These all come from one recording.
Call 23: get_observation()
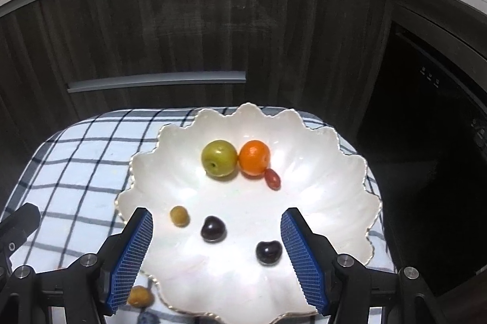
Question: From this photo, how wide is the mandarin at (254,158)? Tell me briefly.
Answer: Probably around 0.042 m.

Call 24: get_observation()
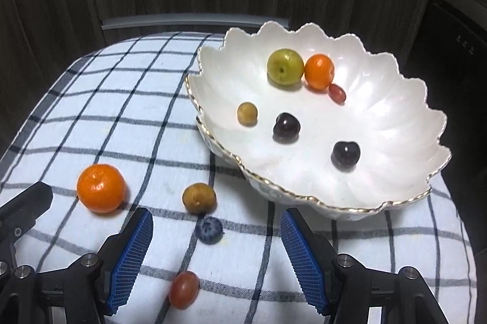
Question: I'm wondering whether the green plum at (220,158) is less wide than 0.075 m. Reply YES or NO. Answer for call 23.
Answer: YES

